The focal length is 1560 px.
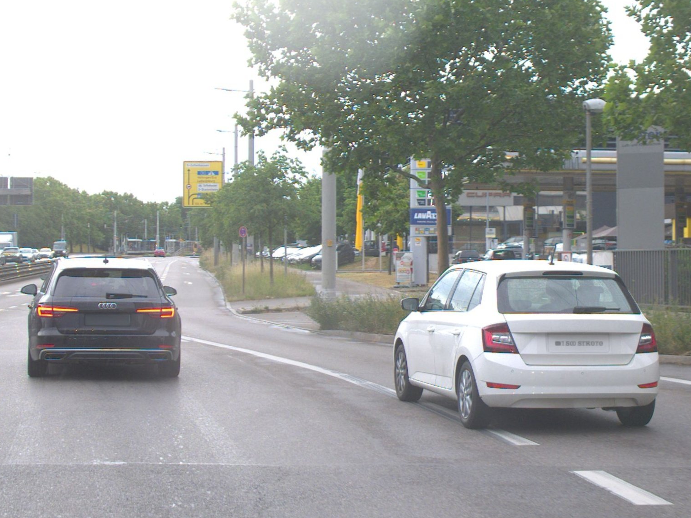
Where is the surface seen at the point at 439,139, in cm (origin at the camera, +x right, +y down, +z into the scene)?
(180, -227, 2982)

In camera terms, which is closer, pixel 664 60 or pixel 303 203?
pixel 664 60

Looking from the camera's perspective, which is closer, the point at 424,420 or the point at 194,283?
the point at 424,420

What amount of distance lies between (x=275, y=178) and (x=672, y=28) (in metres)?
41.2

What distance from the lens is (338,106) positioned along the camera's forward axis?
3415 cm

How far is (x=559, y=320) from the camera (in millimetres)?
12574

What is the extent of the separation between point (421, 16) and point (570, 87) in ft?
14.4

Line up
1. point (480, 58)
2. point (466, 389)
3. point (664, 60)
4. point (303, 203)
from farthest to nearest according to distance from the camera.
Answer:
point (303, 203), point (480, 58), point (664, 60), point (466, 389)

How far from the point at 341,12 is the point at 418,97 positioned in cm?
250

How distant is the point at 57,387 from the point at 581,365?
6845 millimetres

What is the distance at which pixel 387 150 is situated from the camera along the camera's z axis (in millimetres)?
32462

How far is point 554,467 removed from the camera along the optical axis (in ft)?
37.2

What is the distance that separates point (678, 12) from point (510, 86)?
284 inches

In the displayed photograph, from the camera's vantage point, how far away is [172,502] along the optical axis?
9648 millimetres

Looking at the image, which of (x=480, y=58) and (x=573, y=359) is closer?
(x=573, y=359)

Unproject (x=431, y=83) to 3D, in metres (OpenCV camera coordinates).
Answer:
(1.55, -3.15, 28.22)

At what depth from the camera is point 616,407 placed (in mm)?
12517

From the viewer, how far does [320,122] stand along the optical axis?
3087 cm

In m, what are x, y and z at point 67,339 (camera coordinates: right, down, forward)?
(-3.04, 0.88, 17.07)

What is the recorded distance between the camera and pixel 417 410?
1516cm

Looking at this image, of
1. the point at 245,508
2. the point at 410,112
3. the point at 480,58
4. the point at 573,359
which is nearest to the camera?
the point at 245,508

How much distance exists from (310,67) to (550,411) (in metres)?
18.7

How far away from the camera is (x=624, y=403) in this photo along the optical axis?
41.1 feet
